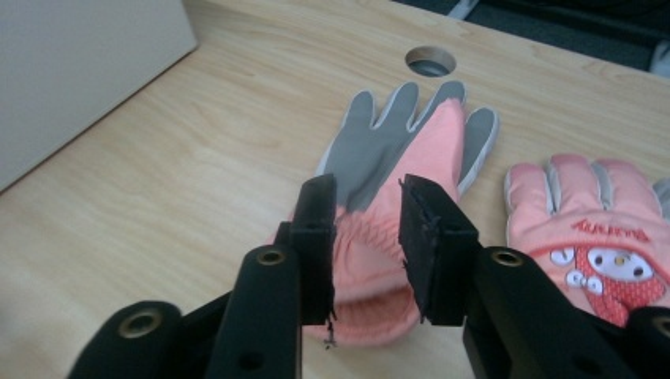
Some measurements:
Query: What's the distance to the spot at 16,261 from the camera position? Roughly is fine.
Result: 23 cm
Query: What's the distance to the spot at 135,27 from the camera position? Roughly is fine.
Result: 29 cm
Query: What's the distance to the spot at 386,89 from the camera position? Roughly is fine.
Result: 32 cm
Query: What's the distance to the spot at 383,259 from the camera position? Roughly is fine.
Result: 18 cm
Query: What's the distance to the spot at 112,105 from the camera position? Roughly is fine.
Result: 30 cm
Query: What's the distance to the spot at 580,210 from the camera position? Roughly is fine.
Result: 20 cm
